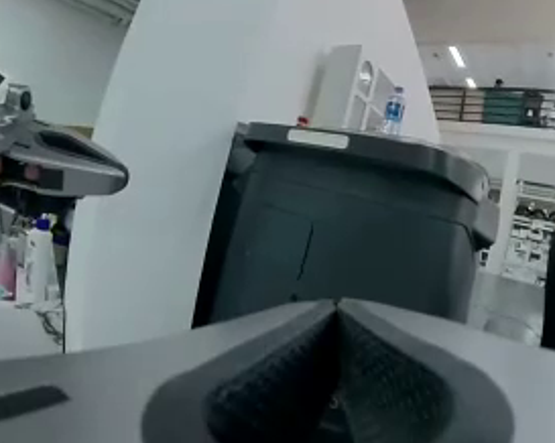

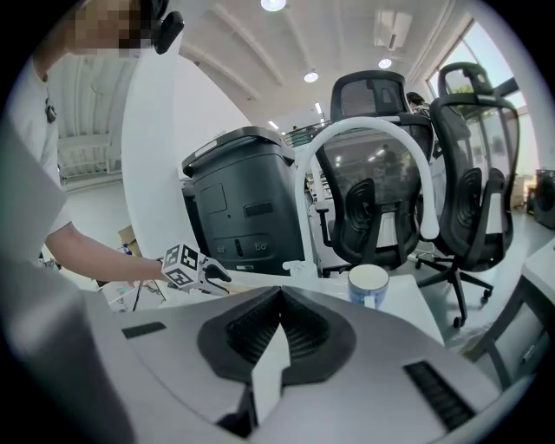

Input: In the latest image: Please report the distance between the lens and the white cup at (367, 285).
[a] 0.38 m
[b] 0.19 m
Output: b
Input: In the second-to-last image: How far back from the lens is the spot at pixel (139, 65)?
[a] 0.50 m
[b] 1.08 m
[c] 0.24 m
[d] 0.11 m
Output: a
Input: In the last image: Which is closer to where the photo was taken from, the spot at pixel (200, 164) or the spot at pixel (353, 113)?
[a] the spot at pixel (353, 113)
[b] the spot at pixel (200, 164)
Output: a
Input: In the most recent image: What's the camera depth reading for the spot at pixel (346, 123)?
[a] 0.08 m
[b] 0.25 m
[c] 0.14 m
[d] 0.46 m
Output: c
